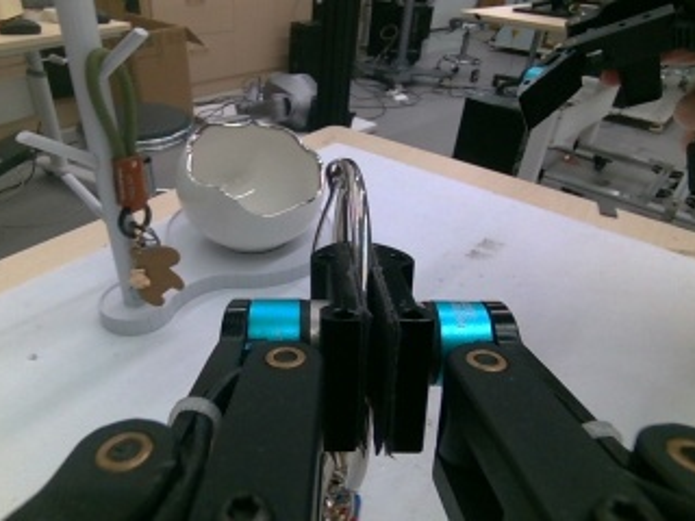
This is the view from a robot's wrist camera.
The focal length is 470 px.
[request] Quick one: the spot at x=96, y=359 or the spot at x=46, y=170, which is farther out from the camera?
[reply] spot at x=46, y=170
